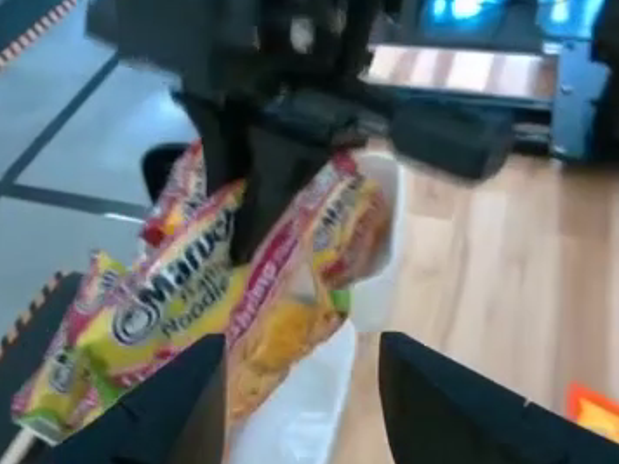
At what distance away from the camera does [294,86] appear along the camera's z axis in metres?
0.218

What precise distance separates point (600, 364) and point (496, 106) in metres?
0.310

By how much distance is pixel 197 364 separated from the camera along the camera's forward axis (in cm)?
8.8

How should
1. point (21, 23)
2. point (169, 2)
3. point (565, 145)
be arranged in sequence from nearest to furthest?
point (169, 2) → point (565, 145) → point (21, 23)

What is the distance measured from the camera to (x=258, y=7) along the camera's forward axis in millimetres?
159

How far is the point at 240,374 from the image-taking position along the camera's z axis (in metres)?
0.264

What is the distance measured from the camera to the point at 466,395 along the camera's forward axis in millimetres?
79

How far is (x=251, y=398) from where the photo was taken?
27.3cm

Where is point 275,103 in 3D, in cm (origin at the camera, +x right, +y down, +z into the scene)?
(-1.4, -5.0, 22.1)

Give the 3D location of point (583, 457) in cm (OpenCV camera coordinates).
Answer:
(2.9, 2.5, 6.3)

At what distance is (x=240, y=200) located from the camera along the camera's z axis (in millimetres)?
251

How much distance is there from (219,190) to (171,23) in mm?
94

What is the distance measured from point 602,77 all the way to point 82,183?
5.401 ft

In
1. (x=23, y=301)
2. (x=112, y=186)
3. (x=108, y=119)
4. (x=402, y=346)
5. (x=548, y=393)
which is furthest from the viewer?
(x=108, y=119)

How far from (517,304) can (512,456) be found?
431mm

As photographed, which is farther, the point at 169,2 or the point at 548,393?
the point at 548,393

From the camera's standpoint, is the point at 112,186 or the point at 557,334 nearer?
the point at 557,334

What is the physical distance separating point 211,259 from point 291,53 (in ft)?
0.316

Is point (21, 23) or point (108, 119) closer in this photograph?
point (108, 119)

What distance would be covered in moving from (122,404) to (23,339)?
1.559 meters

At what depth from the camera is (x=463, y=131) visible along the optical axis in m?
0.189

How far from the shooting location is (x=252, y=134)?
23.1 cm

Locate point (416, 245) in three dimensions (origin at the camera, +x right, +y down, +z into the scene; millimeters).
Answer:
(94, 13, 521)
